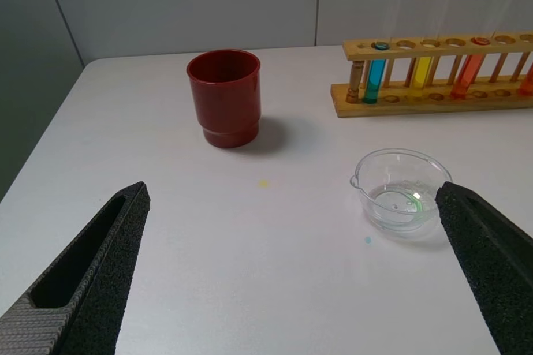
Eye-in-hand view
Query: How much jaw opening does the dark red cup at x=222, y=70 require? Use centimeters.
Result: Maybe 7.3 cm.
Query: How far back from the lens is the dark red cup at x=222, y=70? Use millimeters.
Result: 451 mm or so.
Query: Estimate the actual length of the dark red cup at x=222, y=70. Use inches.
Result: That's around 4.5 in.
